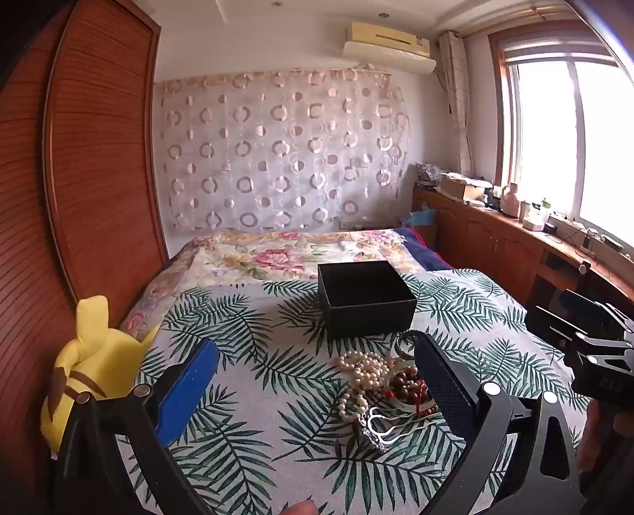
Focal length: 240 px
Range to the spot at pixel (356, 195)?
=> That's 2.155 m.
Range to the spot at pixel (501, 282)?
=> That's 1.233 m.
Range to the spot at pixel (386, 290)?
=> That's 0.420 m.
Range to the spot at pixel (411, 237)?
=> That's 1.498 m.
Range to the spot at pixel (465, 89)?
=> That's 1.438 m.
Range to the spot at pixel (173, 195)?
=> That's 1.890 m.
